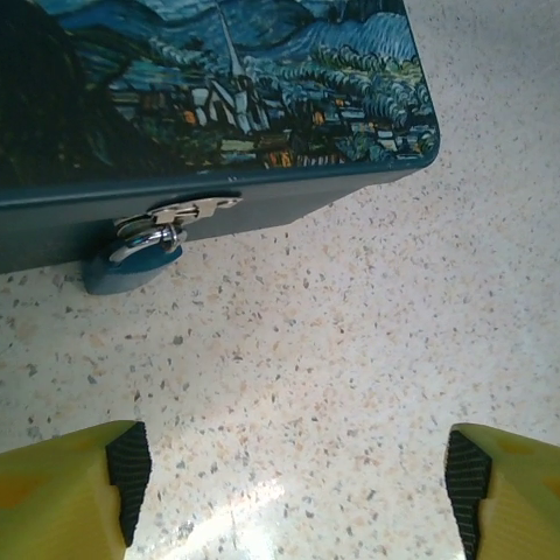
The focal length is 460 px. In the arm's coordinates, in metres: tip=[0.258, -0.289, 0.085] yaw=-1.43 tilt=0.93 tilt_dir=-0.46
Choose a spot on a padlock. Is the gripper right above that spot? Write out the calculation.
Padlock: pixel (133, 260)
Spot straight below the gripper: (161, 427)
Offset right in the image ≈ -0.024 m
Offset up in the image ≈ 0.047 m
Image right, in the arm's axes = (cos(yaw), sin(yaw)) = (cos(-1.43), sin(-1.43)) = (0.140, -0.990)
Image up, in the arm's axes = (-sin(yaw), cos(yaw)) = (0.990, 0.140)
Move = offset right × image right + offset up × image up = -0.024 × (0.140, -0.990) + 0.047 × (0.990, 0.140) = (0.043, 0.030) m
Target = tip + move = (0.258, -0.289) + (0.043, 0.030) = (0.301, -0.259) m
Distance to move = √(0.043² + 0.030²) = 0.052 m
Lined up (within 0.02 m)? 0.052 ≥ 0.02, so no
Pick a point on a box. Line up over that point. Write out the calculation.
Box: pixel (208, 95)
Spot straight below the gripper: (161, 427)
Offset right in the image ≈ -0.025 m (measured parallel to the ground, though from here the point appears right of the landing spot)
Offset up in the image ≈ 0.071 m
Image right, in the arm's axes = (cos(yaw), sin(yaw)) = (cos(-1.43), sin(-1.43)) = (0.140, -0.990)
Image up, in the arm's axes = (-sin(yaw), cos(yaw)) = (0.990, 0.140)
Move = offset right × image right + offset up × image up = -0.025 × (0.140, -0.990) + 0.071 × (0.990, 0.140) = (0.067, 0.035) m
Target = tip + move = (0.258, -0.289) + (0.067, 0.035) = (0.325, -0.254) m
Distance to move = √(0.067² + 0.035²) = 0.076 m
Lined up before moving (within 0.02 m)? 0.076 ≥ 0.02, so no
